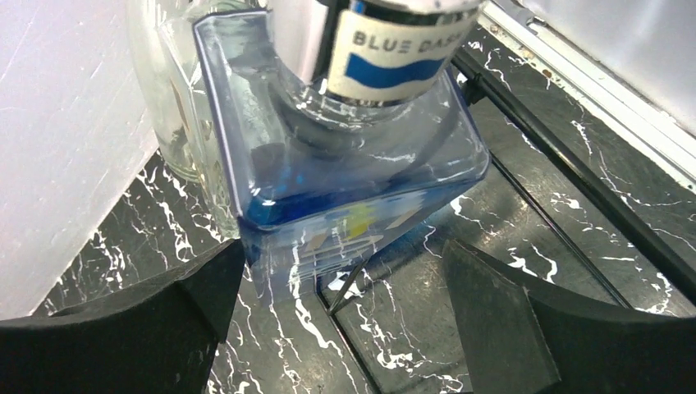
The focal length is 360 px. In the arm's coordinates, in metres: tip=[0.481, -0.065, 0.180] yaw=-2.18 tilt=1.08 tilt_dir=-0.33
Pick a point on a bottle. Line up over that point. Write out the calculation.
Bottle: at (354, 151)
Going straight down, the gripper lands at: (428, 245)
Gap right in the picture ≈ 0.039 m (measured in the arm's xy plane; from this camera angle, the point appears left of the landing spot)
Gap up in the picture ≈ 0.020 m
Picture right, in the arm's axes = (cos(yaw), sin(yaw)) = (cos(-2.18), sin(-2.18)) = (-0.572, -0.820)
Picture up, in the arm's axes = (-sin(yaw), cos(yaw)) = (0.820, -0.572)
Move = gap right · picture right + gap up · picture up = 0.039 · (-0.572, -0.820) + 0.020 · (0.820, -0.572) = (-0.006, -0.043) m
Target = tip + move = (0.481, -0.065) + (-0.006, -0.043) = (0.475, -0.108) m
Length of the move = √((-0.006)² + (-0.043)²) = 0.043 m
Already lined up (within 0.02 m)? 0.043 ≥ 0.02, so no
